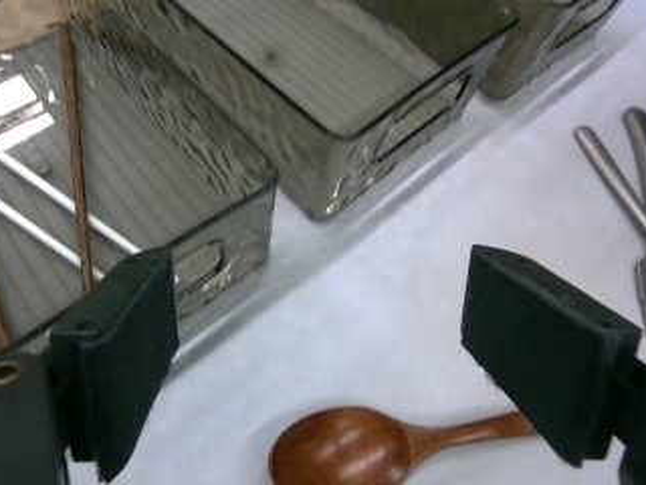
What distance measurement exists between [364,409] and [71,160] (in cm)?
22.2

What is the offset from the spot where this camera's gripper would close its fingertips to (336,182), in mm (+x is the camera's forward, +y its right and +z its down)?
(116, 6, -39)

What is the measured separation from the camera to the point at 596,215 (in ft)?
0.982

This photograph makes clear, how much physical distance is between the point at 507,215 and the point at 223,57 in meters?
0.198

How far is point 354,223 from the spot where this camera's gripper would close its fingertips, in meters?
0.158

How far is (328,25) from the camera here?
35.6 cm

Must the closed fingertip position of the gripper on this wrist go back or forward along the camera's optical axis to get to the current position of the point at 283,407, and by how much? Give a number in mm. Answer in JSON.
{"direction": "forward", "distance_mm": 99}

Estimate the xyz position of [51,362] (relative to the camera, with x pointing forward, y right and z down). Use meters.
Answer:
(0.064, -0.042, 0.019)

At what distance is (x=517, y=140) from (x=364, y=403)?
0.715ft

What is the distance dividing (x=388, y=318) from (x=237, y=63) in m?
0.156

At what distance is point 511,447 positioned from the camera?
0.723 feet

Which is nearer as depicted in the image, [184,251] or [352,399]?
[184,251]

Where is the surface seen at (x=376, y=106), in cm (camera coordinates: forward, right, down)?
(31.8, 3.7, -9.8)

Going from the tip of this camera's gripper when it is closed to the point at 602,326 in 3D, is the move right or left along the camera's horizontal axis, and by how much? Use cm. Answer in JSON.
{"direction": "right", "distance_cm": 4.3}

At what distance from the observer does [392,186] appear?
287mm

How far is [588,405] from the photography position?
0.236 feet

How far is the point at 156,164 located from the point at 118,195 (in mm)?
31

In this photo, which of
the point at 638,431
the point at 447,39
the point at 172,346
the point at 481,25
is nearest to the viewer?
the point at 638,431

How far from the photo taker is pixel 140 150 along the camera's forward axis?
27.2cm

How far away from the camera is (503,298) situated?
8.8 centimetres

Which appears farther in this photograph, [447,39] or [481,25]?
[447,39]

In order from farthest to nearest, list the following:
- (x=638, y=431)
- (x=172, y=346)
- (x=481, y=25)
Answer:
(x=481, y=25), (x=172, y=346), (x=638, y=431)

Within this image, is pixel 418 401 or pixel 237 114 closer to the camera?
pixel 418 401

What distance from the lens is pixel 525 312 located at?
83 mm

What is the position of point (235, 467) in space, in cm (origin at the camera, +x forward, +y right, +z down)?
(19.7, -4.0, 10.3)

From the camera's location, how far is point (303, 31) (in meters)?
0.348

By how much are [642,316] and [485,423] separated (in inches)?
4.96
